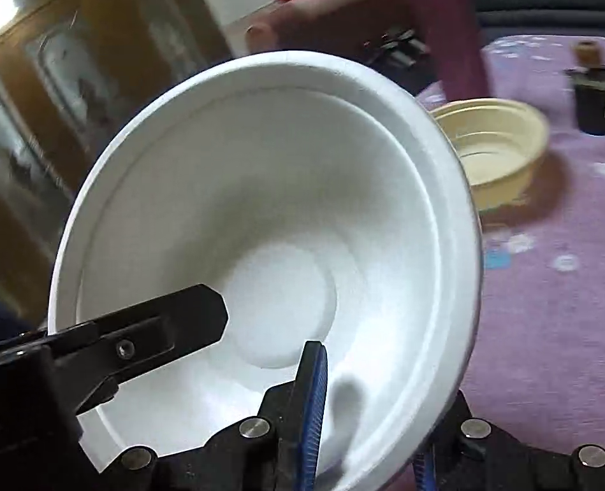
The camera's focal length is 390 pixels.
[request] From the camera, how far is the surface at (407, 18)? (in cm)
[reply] 149 cm
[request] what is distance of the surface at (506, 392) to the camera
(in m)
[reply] 0.19 m
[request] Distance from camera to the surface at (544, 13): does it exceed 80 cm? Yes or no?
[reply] Yes
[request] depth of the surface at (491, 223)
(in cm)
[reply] 29 cm
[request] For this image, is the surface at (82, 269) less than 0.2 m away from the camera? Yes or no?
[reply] Yes
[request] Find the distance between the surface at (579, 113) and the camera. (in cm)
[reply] 31 cm
